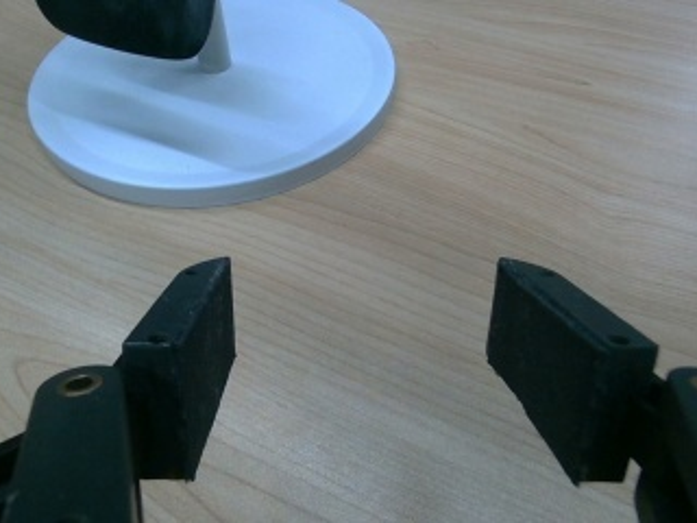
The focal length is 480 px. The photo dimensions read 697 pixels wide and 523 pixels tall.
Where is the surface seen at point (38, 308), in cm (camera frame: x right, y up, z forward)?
(-12.5, -1.9, 18.3)

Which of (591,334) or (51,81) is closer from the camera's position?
(591,334)

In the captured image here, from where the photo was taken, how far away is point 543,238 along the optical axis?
0.21 metres

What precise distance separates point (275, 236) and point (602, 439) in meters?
0.16

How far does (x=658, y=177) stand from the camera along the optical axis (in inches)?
9.32

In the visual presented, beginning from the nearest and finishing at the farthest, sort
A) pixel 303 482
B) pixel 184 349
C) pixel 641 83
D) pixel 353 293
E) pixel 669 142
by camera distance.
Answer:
pixel 184 349
pixel 303 482
pixel 353 293
pixel 669 142
pixel 641 83

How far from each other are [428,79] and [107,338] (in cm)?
22.3

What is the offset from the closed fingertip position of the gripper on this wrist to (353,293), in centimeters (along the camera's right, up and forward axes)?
(0.0, -0.6, 7.9)

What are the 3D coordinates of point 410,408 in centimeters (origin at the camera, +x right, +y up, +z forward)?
(2.1, -5.1, 16.4)

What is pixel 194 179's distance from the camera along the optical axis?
21.4 cm

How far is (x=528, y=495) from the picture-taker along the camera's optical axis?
14.9 cm

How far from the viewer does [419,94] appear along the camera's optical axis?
274 millimetres

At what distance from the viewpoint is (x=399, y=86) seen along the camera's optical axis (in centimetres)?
27.9

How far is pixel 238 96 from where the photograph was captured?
25.3 centimetres

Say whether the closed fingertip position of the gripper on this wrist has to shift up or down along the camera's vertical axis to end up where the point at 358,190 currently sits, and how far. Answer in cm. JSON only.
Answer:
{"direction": "up", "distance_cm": 4.0}

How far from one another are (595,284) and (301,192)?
5.21 inches

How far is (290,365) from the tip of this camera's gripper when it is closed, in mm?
71

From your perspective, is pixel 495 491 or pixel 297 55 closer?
pixel 495 491

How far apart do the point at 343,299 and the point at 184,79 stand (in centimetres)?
16.6

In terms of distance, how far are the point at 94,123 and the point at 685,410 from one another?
265 millimetres

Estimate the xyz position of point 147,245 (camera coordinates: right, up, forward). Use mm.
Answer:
(-89, 7, 204)

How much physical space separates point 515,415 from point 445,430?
0.082 ft

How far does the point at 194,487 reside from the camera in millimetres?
146

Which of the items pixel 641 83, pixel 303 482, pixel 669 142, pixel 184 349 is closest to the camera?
pixel 184 349

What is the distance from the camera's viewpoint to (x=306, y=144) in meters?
0.23

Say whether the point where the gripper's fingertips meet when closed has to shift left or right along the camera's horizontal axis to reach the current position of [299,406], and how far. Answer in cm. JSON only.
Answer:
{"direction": "left", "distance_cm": 1.9}
